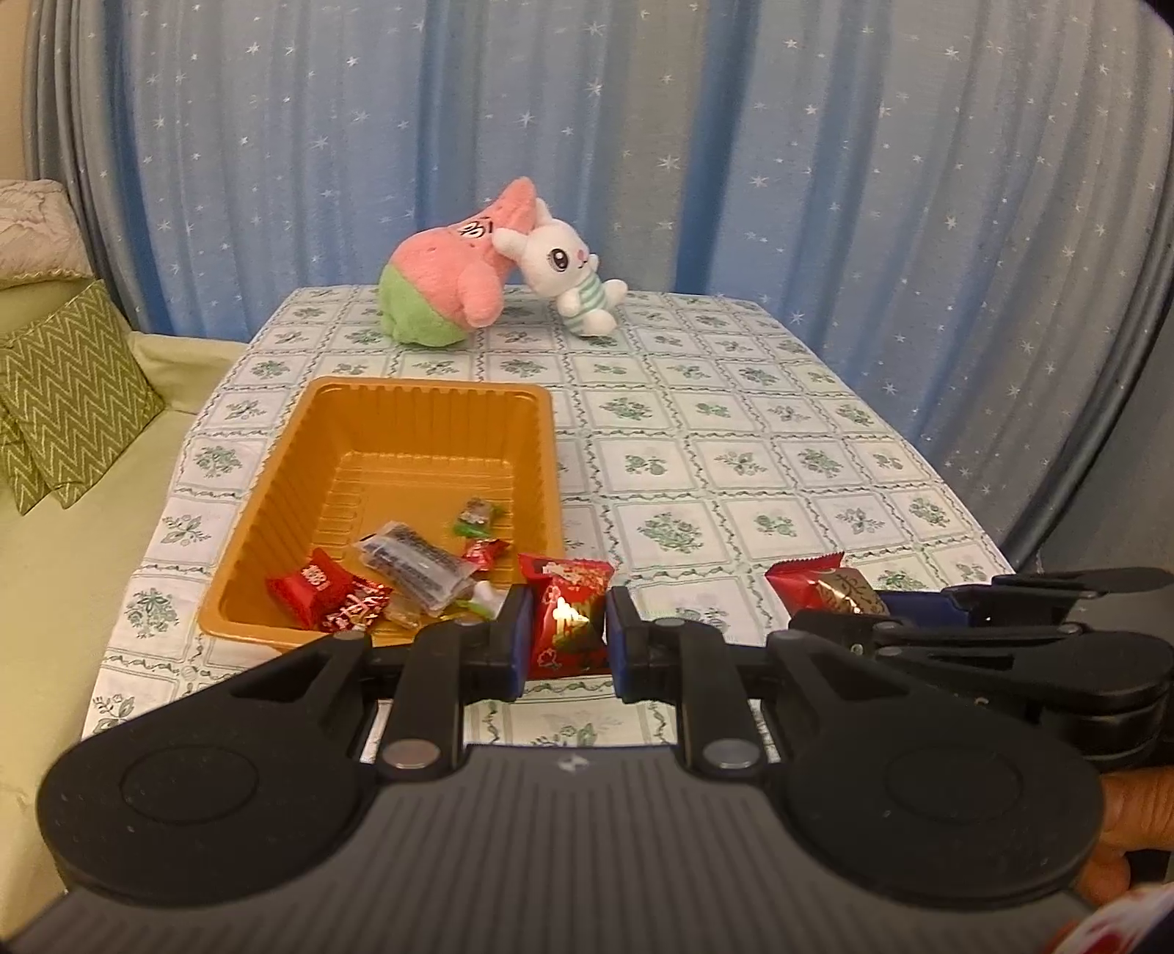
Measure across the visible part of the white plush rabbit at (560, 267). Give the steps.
Physical size ≈ 16.0 cm
Edge pixels: (528, 233), (615, 326)
Size in pixels = √((615 - 528)² + (326 - 233)²) = 127 px
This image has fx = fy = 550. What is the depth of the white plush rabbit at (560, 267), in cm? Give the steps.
Distance = focal length · physical size / size in pixels = 550 · 16.0 / 127 = 69.3 cm
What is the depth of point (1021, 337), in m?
0.933
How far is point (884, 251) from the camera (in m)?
0.862
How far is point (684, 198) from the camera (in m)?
0.794
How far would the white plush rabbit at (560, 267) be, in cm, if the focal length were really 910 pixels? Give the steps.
Distance = focal length · physical size / size in pixels = 910 · 16.0 / 127 = 114.6 cm
